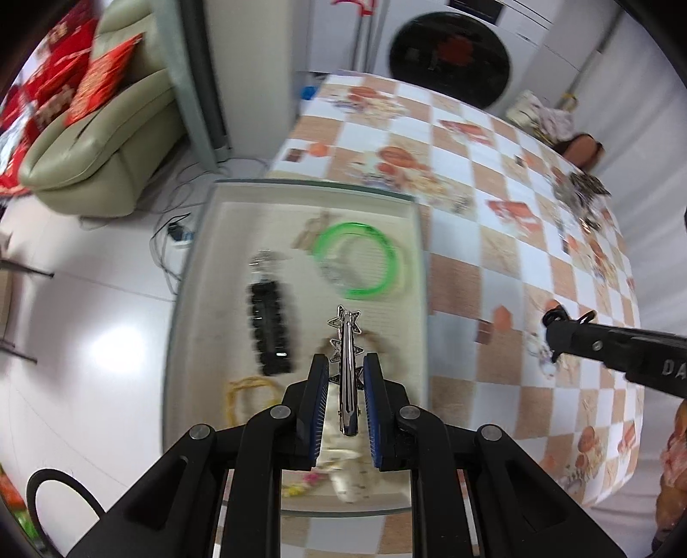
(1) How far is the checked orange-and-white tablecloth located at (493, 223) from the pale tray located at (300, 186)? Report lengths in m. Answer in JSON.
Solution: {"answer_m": 0.245}
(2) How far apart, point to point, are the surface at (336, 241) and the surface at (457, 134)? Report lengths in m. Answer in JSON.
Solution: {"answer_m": 0.305}
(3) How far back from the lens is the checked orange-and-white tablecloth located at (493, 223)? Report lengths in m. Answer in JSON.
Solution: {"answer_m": 0.301}
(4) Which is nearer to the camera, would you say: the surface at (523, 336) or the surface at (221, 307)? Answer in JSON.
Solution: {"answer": "surface at (221, 307)"}
